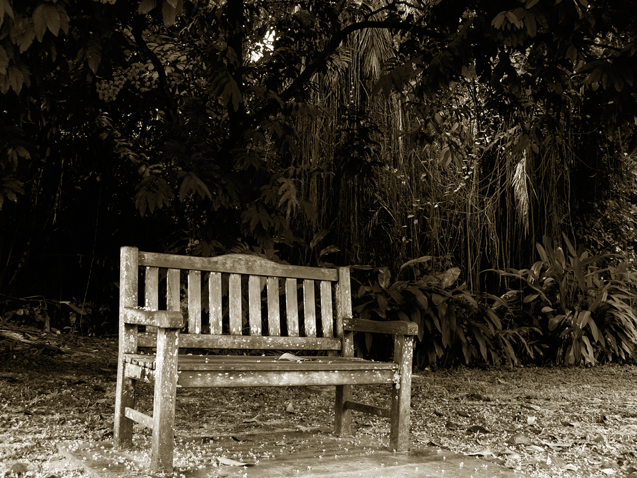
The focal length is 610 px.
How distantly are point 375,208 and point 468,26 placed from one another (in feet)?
12.3

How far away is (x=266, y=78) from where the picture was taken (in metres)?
4.95

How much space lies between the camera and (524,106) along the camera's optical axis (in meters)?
5.07

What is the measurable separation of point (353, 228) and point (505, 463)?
158 inches

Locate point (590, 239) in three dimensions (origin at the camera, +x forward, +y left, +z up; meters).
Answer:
(8.01, -3.58, -0.01)

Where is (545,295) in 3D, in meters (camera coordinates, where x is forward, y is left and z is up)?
(6.71, -2.50, -0.62)

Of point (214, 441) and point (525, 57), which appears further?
point (525, 57)

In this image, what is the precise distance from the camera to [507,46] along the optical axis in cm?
301

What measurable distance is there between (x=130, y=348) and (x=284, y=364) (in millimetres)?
697

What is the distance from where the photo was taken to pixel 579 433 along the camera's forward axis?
347 centimetres

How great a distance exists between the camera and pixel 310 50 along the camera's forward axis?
17.4 feet

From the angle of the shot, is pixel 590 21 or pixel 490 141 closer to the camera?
pixel 590 21

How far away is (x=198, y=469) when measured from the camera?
96.0 inches

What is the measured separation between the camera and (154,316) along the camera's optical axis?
2.40 metres

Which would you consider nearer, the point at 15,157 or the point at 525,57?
the point at 15,157

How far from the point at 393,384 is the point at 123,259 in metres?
1.40

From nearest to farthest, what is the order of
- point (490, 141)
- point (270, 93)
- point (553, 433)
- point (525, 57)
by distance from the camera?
1. point (553, 433)
2. point (270, 93)
3. point (525, 57)
4. point (490, 141)

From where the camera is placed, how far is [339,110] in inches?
258

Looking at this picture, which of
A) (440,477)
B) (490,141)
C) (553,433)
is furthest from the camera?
(490,141)

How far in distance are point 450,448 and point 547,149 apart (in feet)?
15.8

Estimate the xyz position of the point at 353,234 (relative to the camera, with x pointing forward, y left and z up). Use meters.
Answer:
(6.61, -0.39, 0.05)

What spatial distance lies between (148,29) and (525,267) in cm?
510

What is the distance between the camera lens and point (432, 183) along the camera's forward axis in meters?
6.50
